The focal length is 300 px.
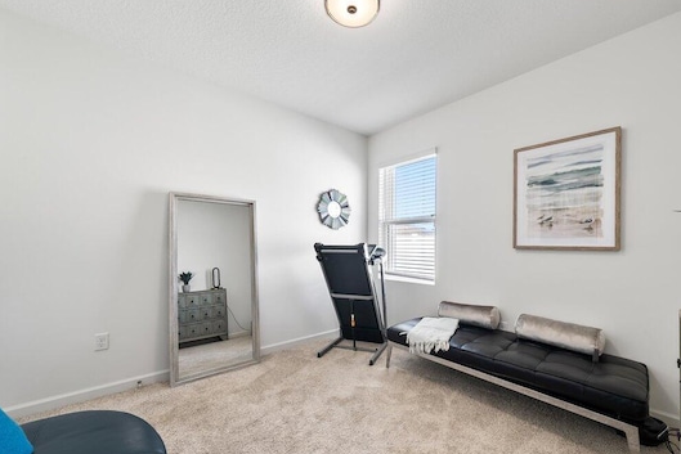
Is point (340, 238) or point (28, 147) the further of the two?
point (340, 238)

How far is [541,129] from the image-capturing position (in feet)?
8.01

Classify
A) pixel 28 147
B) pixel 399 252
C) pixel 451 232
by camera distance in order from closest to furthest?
pixel 28 147 < pixel 451 232 < pixel 399 252

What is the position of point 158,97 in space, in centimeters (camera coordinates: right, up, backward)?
(-157, 113, -288)

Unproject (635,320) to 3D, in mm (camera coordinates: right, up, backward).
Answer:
(2076, -660, -1859)

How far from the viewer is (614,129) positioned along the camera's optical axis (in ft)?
6.59

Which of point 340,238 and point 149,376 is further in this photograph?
point 340,238

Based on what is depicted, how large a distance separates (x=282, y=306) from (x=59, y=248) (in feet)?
6.27

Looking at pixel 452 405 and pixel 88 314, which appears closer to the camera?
pixel 452 405

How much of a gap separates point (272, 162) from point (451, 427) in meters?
3.00

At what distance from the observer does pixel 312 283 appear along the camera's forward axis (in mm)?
3725

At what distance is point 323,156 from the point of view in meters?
3.87

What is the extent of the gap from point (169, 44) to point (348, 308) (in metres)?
2.82

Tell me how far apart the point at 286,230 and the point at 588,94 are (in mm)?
3072

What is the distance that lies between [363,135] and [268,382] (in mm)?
3272

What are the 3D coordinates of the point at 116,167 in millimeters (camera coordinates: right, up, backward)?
(-1794, 469, -2671)

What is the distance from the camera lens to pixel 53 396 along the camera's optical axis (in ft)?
7.67

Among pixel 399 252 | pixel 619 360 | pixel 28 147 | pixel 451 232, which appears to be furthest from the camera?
pixel 399 252

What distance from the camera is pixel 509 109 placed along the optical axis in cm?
267

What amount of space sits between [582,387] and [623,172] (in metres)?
1.52

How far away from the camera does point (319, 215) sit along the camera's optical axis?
3.79m

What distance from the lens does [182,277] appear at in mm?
2856

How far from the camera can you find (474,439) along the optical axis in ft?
5.58
